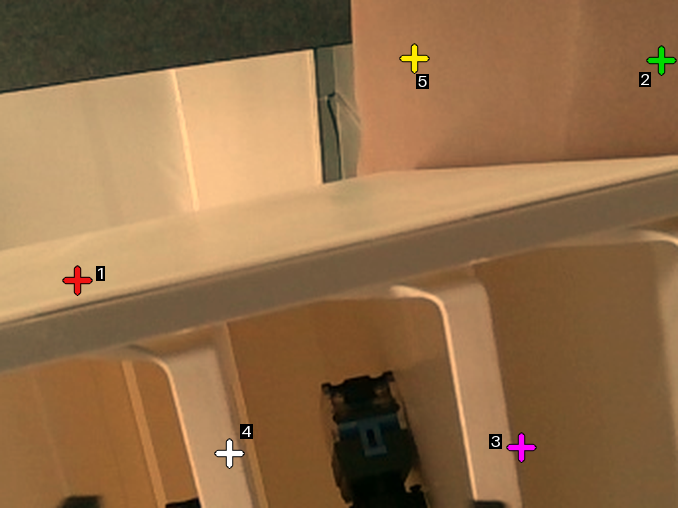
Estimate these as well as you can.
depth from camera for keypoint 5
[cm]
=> I'd estimate 48.1 centimeters.
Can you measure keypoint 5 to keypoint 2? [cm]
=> About 24.8 centimeters.
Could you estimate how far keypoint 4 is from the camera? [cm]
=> Roughly 17.6 centimeters.
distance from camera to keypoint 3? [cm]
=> 27.6 centimeters, roughly.
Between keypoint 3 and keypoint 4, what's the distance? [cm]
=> Looks like 13.7 centimeters.
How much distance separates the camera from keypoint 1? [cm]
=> About 20.1 centimeters.
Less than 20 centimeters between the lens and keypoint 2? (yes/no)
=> no
